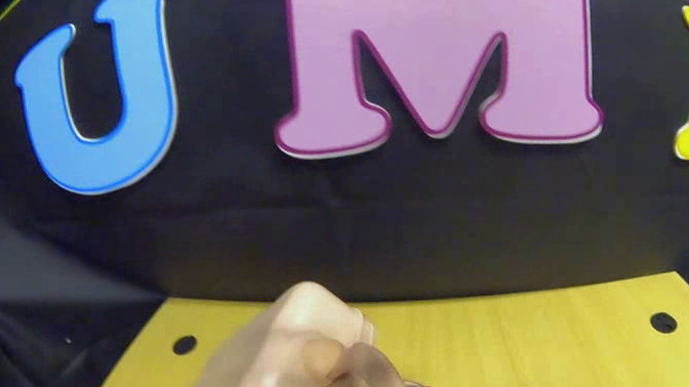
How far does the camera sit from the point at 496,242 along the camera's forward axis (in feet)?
1.326

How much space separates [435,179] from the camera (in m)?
0.360

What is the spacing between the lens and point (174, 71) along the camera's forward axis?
0.312m

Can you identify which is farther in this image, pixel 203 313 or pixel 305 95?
pixel 203 313

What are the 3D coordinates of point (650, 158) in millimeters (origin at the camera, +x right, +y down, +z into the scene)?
(402, -77, 299)

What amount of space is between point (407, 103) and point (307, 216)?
196 mm

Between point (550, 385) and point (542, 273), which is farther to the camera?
point (542, 273)

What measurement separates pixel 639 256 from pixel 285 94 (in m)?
0.608

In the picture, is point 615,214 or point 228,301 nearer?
point 615,214

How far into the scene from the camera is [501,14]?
259 millimetres

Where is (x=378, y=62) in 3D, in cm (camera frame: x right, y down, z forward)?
(2.8, -14.6, 29.7)

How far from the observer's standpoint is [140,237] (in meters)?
0.463

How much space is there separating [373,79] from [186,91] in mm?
205

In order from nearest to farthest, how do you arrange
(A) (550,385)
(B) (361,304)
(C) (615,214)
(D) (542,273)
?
(A) (550,385)
(C) (615,214)
(D) (542,273)
(B) (361,304)

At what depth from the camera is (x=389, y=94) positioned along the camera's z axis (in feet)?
1.026

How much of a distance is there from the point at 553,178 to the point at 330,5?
0.333 m

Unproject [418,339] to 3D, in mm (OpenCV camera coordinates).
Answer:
(108, 251, 443)

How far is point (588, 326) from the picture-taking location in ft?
1.227

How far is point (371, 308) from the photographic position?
53.2 cm

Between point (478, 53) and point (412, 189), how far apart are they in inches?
7.40

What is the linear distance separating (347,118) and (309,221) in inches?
6.26

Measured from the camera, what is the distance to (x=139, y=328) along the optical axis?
2.006 ft

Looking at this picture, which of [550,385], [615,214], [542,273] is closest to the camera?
[550,385]
